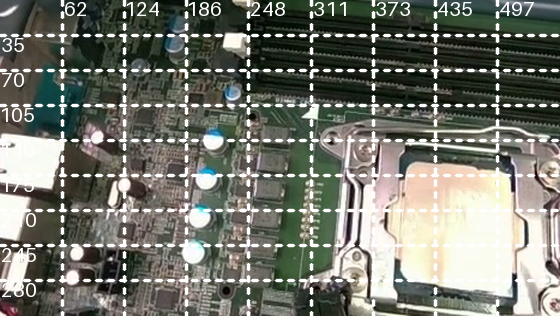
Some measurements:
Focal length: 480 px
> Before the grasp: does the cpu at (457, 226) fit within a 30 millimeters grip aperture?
no
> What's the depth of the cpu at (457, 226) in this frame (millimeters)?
169
